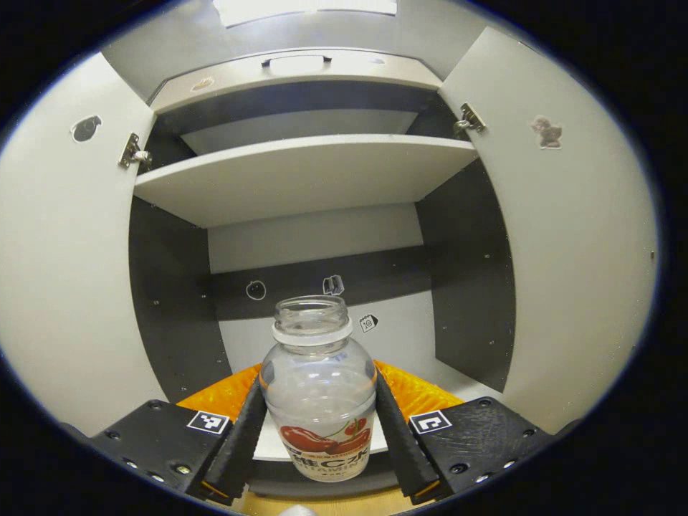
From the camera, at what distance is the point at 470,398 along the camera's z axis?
11.01 inches

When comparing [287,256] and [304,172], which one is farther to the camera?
[287,256]

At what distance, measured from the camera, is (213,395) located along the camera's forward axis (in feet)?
0.287

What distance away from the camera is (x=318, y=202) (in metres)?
0.419

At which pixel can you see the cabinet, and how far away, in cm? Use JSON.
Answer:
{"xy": [299, 178], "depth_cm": 30.2}

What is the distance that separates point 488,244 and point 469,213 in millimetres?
68

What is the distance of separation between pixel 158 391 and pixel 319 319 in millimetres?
247

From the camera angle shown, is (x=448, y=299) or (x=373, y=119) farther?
(x=448, y=299)

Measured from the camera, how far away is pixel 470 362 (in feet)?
1.137

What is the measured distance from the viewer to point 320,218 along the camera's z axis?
1.552 ft

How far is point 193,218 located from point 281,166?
0.222 metres

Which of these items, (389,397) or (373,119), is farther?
(373,119)

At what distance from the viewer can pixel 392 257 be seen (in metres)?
0.490

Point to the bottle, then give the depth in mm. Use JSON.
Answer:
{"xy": [318, 401], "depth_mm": 87}

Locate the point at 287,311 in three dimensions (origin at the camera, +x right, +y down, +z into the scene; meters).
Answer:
(-0.027, 0.029, 0.107)

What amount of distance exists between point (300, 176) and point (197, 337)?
1.117 ft

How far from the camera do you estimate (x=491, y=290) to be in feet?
0.966

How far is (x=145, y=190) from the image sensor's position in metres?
0.200

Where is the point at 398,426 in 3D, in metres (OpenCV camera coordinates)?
(0.024, 0.077, 0.068)
